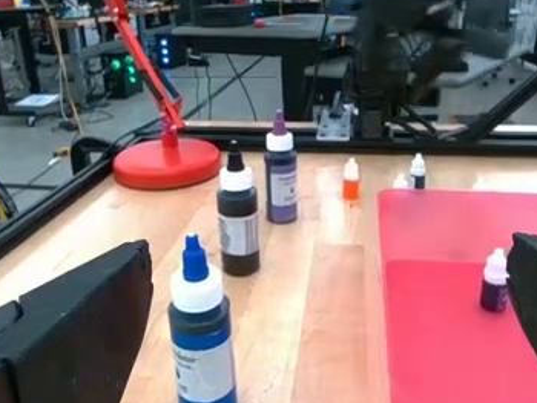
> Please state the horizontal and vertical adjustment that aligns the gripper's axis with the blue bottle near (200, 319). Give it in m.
Left 0.054 m / down 0.115 m
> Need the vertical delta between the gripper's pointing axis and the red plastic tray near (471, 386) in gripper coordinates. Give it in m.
Down 0.191 m
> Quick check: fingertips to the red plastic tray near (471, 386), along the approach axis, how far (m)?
0.156 m
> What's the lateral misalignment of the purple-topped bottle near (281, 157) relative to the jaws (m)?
Left 0.010 m
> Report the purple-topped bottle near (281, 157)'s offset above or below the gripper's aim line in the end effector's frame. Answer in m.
Down 0.115 m
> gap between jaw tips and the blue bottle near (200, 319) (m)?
0.178 m
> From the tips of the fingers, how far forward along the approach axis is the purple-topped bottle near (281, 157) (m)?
0.390 m
